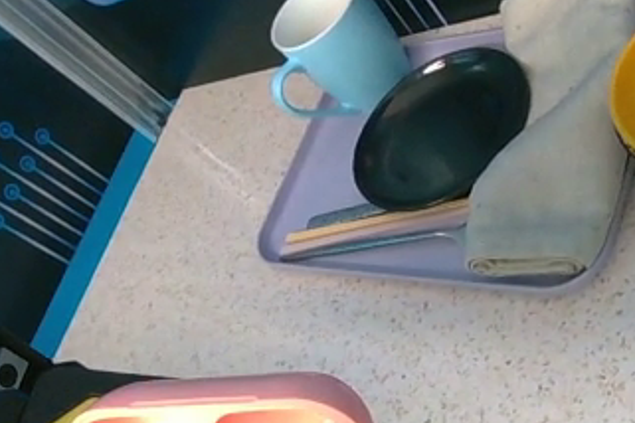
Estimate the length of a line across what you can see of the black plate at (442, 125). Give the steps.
Real size ≈ 14.7 cm
Edges: (376, 204), (503, 53)
Apparent size = √((503 - 376)² + (204 - 53)²) = 197 px
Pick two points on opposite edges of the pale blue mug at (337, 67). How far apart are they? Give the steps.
Real size ≈ 11.3 cm
Edges: (286, 2), (370, 109)
Apparent size = √((370 - 286)² + (109 - 2)²) = 136 px
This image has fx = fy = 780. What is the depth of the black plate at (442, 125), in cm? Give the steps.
Distance from the camera = focal length · real size / apparent size = 780 · 14.7 / 197 = 58.2 cm
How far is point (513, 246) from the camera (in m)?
0.461
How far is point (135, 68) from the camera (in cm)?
91.8
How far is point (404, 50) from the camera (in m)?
0.678
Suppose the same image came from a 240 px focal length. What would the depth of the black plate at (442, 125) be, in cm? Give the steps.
Distance from the camera = focal length · real size / apparent size = 240 · 14.7 / 197 = 17.9 cm
